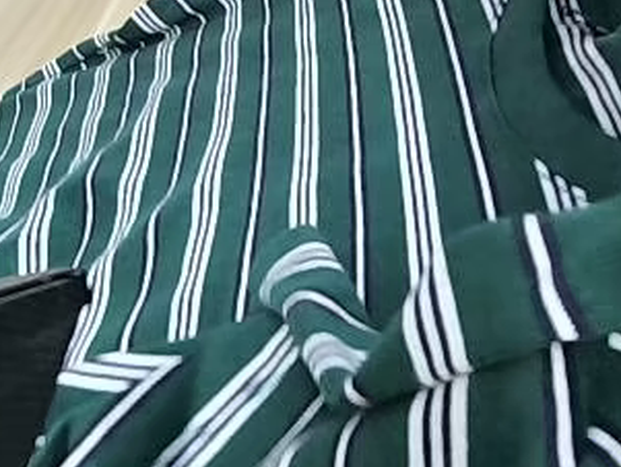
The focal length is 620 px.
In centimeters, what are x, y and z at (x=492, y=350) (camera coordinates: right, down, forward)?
(3.2, 2.0, 10.7)

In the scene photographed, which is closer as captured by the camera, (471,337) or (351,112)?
(471,337)

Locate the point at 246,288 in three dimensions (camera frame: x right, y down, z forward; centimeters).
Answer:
(-1.7, 1.5, 17.7)

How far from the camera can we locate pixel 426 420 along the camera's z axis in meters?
0.119

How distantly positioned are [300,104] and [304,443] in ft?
0.411

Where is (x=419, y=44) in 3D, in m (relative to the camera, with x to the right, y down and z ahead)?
(0.037, -0.064, 0.205)

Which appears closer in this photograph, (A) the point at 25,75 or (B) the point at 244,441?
(B) the point at 244,441

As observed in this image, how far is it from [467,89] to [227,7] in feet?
0.512

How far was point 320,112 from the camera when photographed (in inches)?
8.30

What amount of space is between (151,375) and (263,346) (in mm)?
27

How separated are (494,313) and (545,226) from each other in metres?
0.017

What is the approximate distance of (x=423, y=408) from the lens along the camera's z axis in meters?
0.119

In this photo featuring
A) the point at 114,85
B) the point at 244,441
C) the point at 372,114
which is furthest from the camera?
the point at 114,85

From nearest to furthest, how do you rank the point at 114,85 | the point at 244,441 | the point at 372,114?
the point at 244,441, the point at 372,114, the point at 114,85

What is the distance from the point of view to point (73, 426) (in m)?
0.152

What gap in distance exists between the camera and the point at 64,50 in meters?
0.364

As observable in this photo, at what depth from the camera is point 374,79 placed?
8.16 inches

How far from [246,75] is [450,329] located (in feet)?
0.556

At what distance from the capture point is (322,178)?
0.622 feet

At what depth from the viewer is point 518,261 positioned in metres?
0.103

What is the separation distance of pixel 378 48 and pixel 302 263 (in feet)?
0.308

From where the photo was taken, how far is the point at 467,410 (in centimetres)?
11.5

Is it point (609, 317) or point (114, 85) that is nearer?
point (609, 317)
